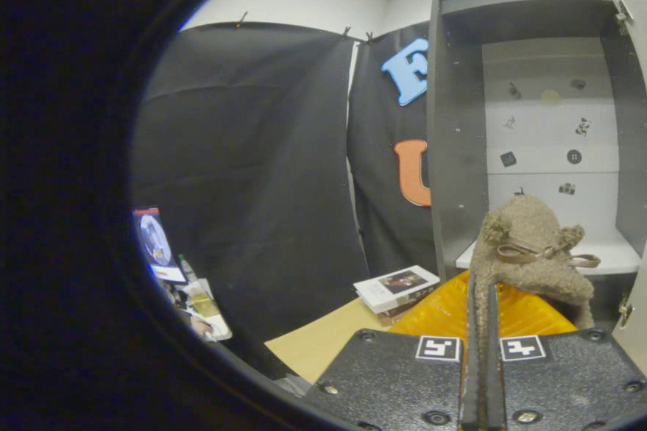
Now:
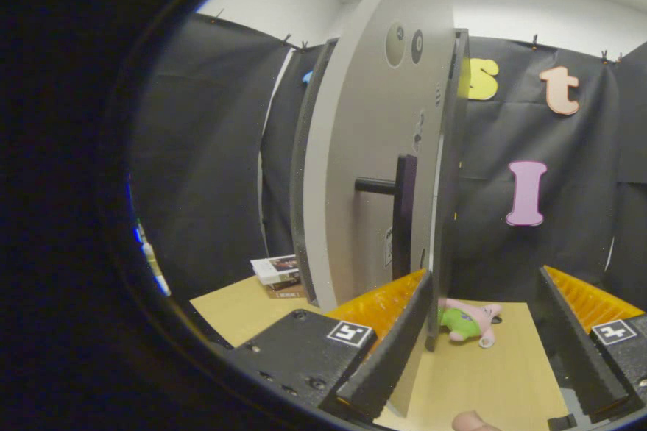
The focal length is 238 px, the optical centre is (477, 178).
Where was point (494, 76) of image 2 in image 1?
hidden
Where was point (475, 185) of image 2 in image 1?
hidden
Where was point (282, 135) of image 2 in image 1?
[368, 130]
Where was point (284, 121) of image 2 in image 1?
[367, 114]
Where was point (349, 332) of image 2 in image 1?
on the gripper
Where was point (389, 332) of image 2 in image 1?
on the gripper
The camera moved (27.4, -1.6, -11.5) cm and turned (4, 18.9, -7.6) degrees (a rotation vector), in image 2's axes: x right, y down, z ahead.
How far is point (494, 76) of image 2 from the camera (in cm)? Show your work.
Match in image 1: hidden, so can't triangulate
Estimated depth ≈ 98.6 cm
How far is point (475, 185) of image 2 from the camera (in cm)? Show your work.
Match in image 1: hidden, so can't triangulate
Estimated depth ≈ 101.1 cm
